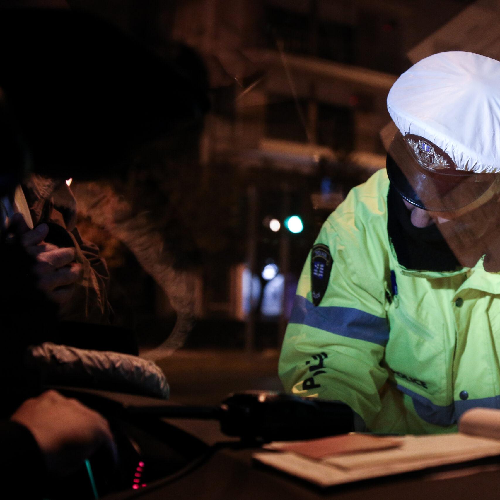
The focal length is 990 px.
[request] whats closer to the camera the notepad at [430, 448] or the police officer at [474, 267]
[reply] The notepad.
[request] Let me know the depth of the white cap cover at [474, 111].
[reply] About 159.2 cm.
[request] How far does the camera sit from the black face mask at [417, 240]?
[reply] About 173.4 cm.
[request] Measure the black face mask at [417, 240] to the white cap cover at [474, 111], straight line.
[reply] About 26.4 cm.
